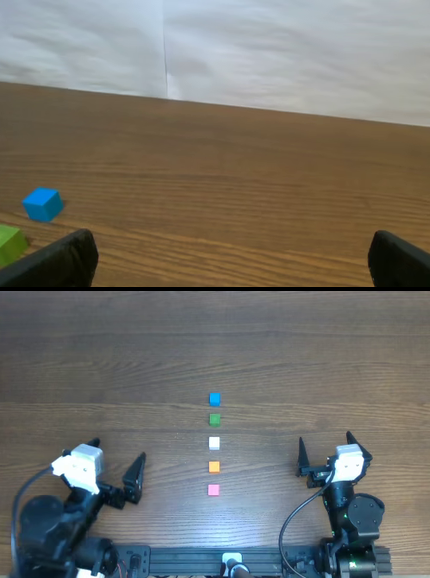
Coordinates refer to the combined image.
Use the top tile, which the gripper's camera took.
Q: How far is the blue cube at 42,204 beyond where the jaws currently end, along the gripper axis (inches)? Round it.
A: 7 inches
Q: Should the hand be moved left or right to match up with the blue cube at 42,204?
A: left
